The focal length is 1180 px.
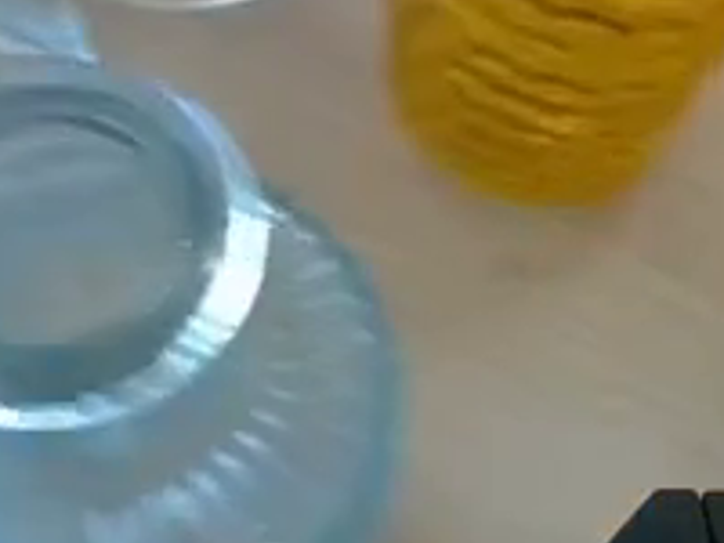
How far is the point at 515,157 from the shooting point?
8.76 inches

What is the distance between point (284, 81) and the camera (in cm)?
24.9

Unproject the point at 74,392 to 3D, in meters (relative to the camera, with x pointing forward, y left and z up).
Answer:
(0.087, 0.019, -0.009)

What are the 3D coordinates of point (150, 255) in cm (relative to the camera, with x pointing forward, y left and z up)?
(9.3, 1.5, 0.1)

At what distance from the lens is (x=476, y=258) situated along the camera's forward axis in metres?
0.234

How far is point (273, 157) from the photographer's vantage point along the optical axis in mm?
241

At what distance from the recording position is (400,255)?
9.19 inches

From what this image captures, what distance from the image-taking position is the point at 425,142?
24.2cm

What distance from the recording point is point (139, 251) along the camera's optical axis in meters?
0.093

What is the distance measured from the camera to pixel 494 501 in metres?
0.212

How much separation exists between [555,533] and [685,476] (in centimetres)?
2.8

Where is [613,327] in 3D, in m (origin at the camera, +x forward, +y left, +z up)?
(0.228, -0.050, -0.011)

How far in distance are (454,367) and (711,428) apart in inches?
2.03

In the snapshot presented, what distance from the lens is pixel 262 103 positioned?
24.6 cm
